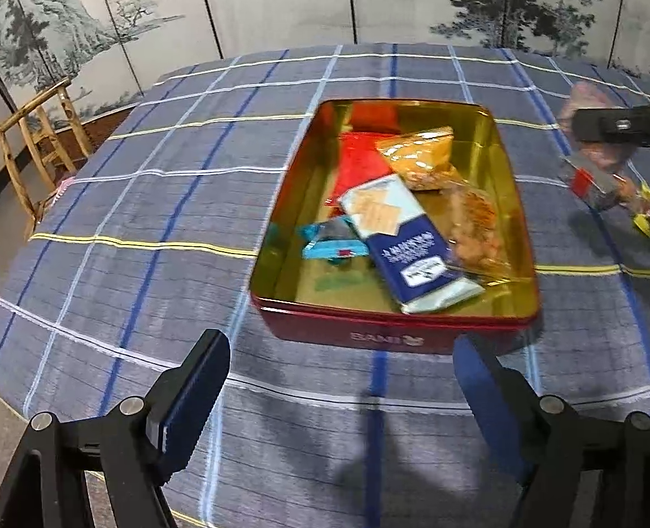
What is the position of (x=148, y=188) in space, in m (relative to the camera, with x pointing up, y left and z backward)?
(0.086, 0.209, -0.367)

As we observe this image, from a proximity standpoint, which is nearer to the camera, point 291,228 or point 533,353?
point 533,353

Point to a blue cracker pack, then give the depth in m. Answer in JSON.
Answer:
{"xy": [406, 243], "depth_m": 0.243}

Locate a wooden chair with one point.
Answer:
[42, 141]

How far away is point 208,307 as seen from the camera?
259mm

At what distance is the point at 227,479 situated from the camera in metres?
0.181

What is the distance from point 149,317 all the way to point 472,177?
0.317 metres

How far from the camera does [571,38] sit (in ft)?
2.553

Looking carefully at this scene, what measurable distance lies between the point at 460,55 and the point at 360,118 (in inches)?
12.83

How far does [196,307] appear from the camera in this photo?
260mm

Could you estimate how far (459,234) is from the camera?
9.20 inches

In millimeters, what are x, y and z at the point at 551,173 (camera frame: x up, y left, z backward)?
(91, -234, -295)

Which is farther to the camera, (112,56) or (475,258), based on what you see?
(112,56)

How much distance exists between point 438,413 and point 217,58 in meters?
1.325

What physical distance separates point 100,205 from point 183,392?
1.282 feet

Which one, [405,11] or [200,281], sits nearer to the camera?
[200,281]

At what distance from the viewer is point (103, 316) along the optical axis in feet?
0.876

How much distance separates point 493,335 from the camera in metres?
0.183

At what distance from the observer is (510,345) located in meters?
0.193
